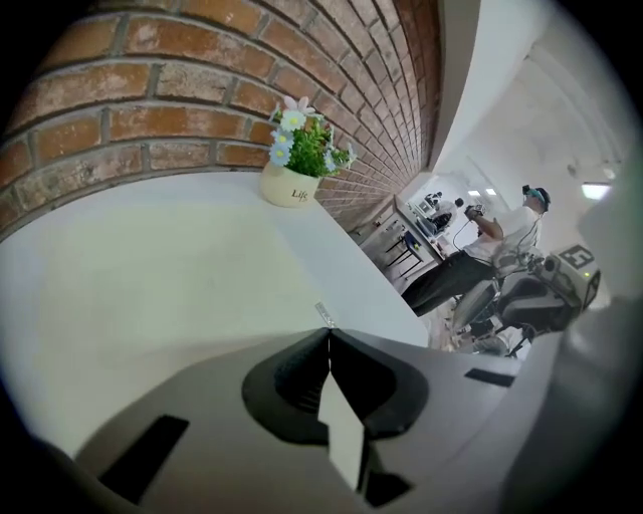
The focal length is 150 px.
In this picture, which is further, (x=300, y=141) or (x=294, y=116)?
(x=300, y=141)

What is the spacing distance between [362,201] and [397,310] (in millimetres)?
1097

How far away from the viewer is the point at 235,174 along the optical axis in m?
0.28

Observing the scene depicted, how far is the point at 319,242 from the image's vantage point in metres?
0.31

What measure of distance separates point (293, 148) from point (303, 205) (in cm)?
13.5

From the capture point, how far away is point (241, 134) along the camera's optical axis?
8.95 inches

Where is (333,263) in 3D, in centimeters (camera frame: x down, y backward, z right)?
(1.4, -29.1, 1.4)

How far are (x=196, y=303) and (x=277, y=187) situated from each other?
236mm

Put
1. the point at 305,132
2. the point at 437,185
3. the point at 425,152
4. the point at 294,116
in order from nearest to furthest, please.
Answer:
the point at 294,116 < the point at 305,132 < the point at 425,152 < the point at 437,185

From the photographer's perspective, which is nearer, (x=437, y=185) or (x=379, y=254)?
(x=379, y=254)

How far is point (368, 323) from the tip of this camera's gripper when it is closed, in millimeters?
170

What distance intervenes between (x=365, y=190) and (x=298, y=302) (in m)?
1.07

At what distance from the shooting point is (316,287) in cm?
23.4

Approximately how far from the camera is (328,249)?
0.31 metres

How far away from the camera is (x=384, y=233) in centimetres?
293.1

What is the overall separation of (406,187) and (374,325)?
2.83 meters

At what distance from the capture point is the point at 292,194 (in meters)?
0.29

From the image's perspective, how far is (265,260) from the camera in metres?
0.21

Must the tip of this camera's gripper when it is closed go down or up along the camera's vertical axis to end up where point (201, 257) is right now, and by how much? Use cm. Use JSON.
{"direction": "up", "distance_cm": 5.2}

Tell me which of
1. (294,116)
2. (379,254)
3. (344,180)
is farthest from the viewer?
(379,254)

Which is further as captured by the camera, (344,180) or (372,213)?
(372,213)

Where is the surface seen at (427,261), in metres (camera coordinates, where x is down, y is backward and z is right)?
(0.076, -2.020, 1.523)

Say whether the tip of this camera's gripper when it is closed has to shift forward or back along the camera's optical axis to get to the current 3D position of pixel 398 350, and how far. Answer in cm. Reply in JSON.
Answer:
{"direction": "back", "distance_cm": 4.4}

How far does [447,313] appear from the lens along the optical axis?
2609 mm

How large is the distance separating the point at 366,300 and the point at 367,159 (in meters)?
0.71

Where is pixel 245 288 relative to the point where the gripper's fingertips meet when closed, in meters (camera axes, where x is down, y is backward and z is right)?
(-0.014, -0.060, -0.105)

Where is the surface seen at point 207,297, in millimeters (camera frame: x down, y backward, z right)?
(45, -138, -129)
